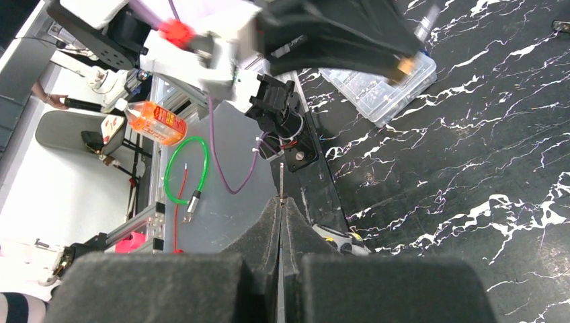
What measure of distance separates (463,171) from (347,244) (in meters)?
0.201

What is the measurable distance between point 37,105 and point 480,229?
2.832 metres

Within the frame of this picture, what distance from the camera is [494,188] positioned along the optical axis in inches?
15.11

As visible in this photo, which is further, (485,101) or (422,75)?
(422,75)

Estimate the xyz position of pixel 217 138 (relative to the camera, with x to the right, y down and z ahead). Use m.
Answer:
(-0.189, -0.071, 0.812)

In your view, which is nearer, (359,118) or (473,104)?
(473,104)

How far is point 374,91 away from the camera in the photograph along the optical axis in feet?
1.653

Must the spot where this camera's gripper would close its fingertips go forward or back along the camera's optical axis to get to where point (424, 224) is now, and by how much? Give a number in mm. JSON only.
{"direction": "forward", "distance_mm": 268}

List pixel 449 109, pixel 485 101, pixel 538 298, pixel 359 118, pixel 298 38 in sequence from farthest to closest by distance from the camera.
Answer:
1. pixel 359 118
2. pixel 449 109
3. pixel 485 101
4. pixel 538 298
5. pixel 298 38

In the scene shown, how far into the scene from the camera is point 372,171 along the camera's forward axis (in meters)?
0.497

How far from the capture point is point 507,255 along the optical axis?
349mm

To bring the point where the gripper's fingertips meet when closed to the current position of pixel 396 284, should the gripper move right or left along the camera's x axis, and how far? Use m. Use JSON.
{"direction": "right", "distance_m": 0.020}

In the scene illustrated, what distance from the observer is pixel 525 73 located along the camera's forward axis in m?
0.414

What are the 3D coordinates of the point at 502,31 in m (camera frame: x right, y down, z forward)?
(0.343, -0.209, 0.456)

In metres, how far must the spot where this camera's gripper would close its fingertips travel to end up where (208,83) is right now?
0.130

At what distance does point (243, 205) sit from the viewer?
0.651 meters

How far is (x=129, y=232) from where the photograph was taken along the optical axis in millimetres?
877

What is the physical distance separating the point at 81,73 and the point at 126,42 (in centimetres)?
104.5

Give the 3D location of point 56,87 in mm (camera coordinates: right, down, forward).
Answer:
(-1877, -627, 2357)

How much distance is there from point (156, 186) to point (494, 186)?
0.853 m

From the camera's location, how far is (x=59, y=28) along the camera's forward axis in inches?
31.06

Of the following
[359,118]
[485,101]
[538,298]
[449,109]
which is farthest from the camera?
[359,118]

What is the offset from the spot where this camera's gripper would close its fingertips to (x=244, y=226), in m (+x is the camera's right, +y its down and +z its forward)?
(-0.080, 0.115, 0.475)

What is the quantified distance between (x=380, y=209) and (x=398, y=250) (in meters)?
0.069

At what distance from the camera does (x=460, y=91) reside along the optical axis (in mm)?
460

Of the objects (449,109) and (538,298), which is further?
(449,109)

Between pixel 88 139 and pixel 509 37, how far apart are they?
2.664 meters
